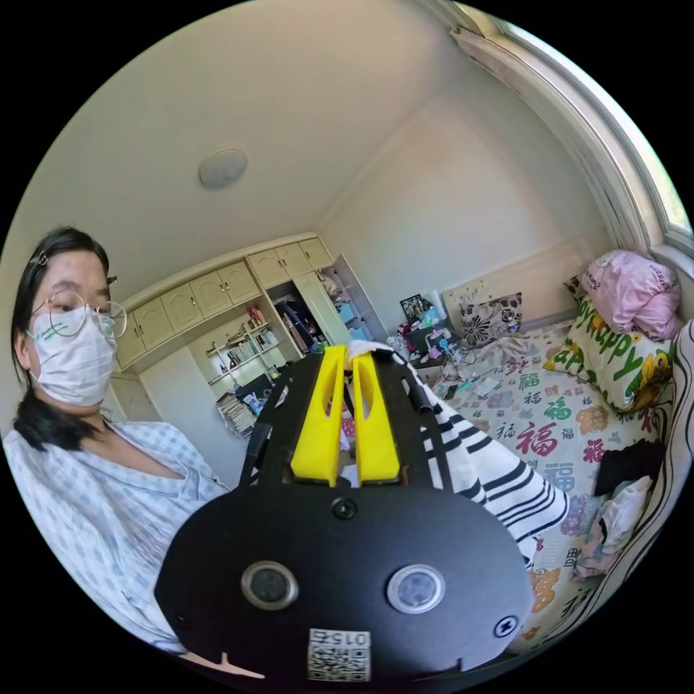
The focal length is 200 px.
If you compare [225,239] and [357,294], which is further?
[357,294]

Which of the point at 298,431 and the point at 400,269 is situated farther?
the point at 400,269

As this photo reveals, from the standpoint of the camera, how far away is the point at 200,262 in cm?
216.4

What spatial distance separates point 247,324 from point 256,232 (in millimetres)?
1392

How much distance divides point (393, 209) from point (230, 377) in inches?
127.13

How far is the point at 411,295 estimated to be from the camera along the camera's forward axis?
2.580 metres

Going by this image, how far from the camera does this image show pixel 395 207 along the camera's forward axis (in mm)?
2115

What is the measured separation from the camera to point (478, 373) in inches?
57.79

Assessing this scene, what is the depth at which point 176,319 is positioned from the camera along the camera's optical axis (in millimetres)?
2021

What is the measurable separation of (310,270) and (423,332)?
6.486 ft

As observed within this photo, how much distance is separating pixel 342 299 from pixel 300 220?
4.823 ft

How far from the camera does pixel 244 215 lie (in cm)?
189.6

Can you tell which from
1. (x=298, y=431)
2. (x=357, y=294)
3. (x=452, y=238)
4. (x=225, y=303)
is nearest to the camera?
(x=298, y=431)

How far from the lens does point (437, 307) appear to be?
226.9cm

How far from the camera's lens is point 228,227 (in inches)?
75.88

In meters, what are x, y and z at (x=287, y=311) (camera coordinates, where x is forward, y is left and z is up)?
(2.892, 0.892, 0.607)

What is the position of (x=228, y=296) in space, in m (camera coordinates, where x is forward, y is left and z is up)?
(2.429, 1.614, 0.763)

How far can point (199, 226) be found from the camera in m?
1.610

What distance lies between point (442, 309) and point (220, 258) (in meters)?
3.012

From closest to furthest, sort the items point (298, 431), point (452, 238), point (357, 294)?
point (298, 431), point (452, 238), point (357, 294)

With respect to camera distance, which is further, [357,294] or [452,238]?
[357,294]

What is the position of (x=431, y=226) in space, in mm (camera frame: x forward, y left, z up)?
(1943, -959, 1428)

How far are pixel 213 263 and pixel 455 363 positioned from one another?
10.443 feet
